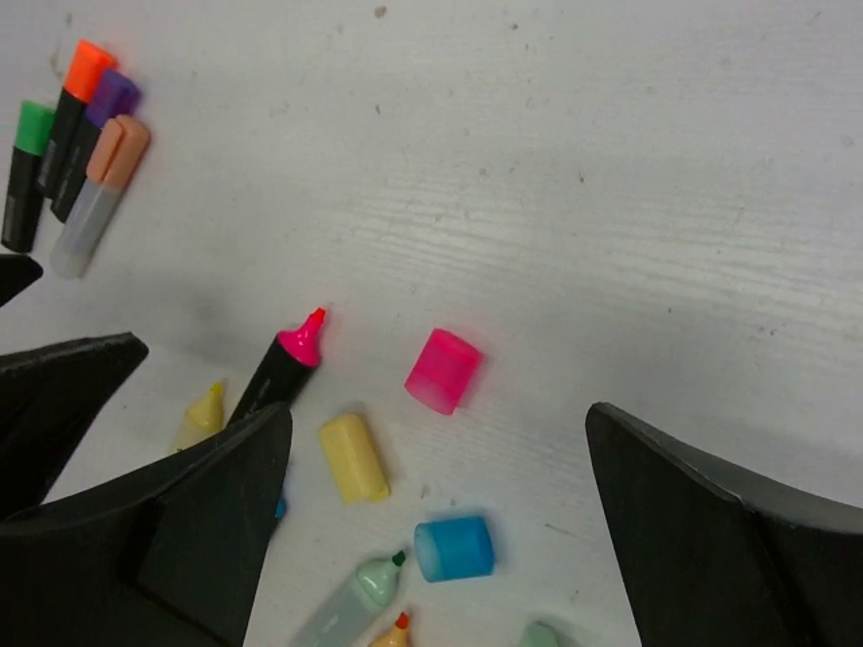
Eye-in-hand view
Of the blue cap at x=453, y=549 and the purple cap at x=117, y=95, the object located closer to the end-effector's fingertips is the blue cap.
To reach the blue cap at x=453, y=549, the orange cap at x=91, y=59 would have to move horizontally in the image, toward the right.
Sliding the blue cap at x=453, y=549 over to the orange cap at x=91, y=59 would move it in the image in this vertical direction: up.
